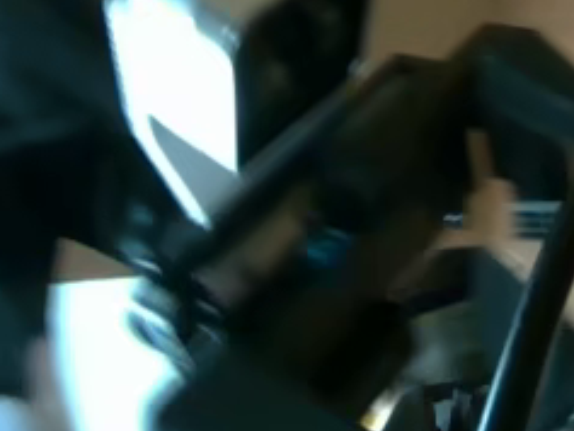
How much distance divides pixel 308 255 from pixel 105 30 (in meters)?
0.081

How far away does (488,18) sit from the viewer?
0.931 meters

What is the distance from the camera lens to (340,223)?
0.635 feet

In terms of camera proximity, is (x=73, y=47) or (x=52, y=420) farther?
(x=52, y=420)

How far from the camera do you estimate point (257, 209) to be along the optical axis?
188 mm

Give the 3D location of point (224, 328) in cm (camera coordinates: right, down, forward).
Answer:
(-1.3, 2.5, 18.5)

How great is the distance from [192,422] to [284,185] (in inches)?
2.45

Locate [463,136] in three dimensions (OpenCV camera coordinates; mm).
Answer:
(50, -22, 217)

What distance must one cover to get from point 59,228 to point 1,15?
2.75 inches

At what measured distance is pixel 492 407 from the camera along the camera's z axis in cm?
7.6

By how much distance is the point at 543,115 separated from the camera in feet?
0.628

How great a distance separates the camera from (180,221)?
0.688ft

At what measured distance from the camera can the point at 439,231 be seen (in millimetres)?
227

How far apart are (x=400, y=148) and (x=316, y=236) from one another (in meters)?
0.030

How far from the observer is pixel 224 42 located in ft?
0.441

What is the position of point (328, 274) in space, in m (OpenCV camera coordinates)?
(0.011, 0.014, 0.198)

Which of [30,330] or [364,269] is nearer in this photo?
[364,269]

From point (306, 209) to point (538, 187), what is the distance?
0.224 ft

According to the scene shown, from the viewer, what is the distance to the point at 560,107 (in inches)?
7.32

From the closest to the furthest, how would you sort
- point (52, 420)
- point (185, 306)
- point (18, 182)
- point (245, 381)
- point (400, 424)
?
point (400, 424) → point (245, 381) → point (185, 306) → point (18, 182) → point (52, 420)

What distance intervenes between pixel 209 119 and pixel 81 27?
2.89 inches

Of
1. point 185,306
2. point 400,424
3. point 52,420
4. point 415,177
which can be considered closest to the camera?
point 400,424

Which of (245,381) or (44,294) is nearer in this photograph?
(245,381)
